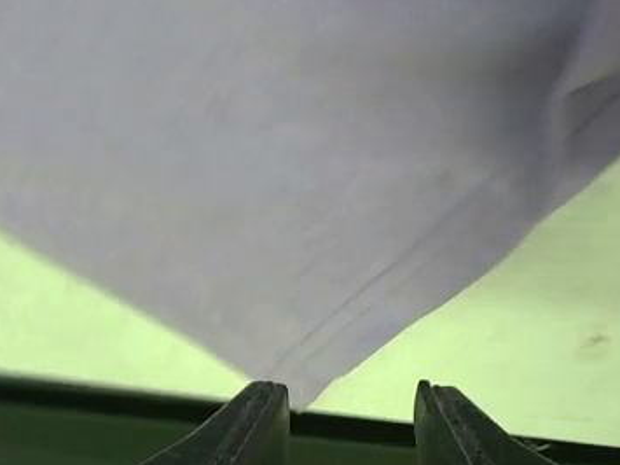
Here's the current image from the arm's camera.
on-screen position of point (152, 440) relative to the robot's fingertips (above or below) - below
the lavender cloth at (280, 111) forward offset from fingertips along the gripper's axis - 3.0 inches
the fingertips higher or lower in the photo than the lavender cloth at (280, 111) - lower
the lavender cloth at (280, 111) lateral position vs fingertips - left by 0.7 inches
